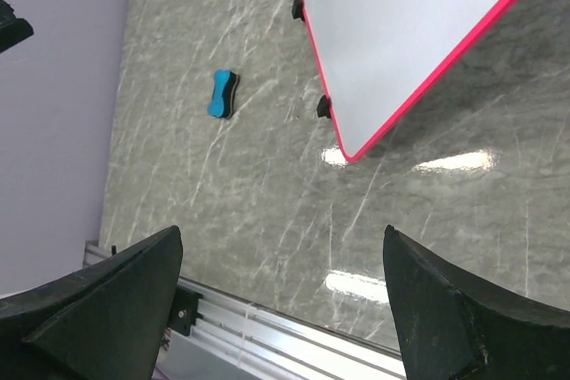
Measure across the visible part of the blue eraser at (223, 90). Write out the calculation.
Real span: about 7.3 cm
Edge pixels: (218, 117), (228, 70)
Span in pixels = sqrt((228 - 218)^2 + (117 - 70)^2) = 48 px
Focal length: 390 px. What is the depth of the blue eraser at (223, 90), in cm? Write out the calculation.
Depth = focal length * real span / span in pixels = 390 * 7.3 / 48 = 59.3 cm
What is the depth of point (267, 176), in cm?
54.6
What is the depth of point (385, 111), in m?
0.344
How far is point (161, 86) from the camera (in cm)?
73.6
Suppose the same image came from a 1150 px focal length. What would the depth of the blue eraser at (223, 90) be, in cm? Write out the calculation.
Depth = focal length * real span / span in pixels = 1150 * 7.3 / 48 = 174.9 cm
